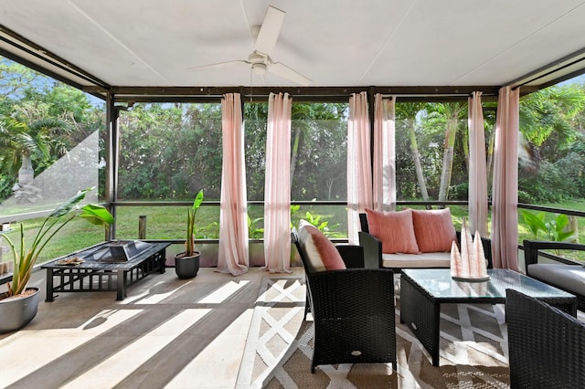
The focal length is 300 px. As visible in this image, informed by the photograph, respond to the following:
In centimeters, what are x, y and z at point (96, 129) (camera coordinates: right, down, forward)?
(-273, -91, 419)

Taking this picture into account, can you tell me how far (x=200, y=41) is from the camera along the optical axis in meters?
2.86

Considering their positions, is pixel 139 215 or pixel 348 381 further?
pixel 139 215

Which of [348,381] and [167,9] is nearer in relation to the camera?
[348,381]

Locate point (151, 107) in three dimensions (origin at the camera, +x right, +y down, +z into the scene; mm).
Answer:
(-2085, -1288, 4438)

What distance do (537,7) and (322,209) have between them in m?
3.07

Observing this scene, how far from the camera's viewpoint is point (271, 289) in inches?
131

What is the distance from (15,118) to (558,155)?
7296mm

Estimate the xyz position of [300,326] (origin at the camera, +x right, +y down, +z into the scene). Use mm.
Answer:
(63, 1073, 2441)

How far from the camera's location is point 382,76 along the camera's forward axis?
12.3ft

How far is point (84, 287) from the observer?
11.0 ft

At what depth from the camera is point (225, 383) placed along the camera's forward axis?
176cm

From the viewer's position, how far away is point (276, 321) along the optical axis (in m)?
2.53

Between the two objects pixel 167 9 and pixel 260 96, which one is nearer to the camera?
pixel 167 9

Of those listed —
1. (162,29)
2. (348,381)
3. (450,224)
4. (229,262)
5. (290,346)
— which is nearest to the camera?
(348,381)

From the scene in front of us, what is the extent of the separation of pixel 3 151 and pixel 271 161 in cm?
274

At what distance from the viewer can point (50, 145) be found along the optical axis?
3420 mm

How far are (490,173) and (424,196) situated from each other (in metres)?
0.98

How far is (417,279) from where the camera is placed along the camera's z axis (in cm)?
230

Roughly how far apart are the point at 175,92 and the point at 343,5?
9.08ft

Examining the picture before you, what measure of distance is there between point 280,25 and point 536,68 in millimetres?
3207

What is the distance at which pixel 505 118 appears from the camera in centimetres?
399

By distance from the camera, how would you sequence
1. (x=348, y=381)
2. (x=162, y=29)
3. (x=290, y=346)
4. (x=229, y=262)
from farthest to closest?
(x=229, y=262) > (x=162, y=29) > (x=290, y=346) > (x=348, y=381)
